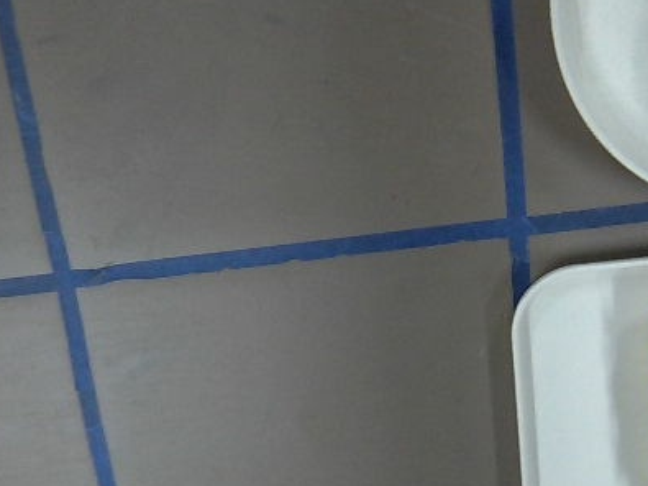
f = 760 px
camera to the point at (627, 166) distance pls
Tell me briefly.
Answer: The depth of the point at (627, 166) is 34.4 centimeters.
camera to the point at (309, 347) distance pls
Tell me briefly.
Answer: The depth of the point at (309, 347) is 40.6 centimeters.
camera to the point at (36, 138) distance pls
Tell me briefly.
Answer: The depth of the point at (36, 138) is 39.2 centimeters.
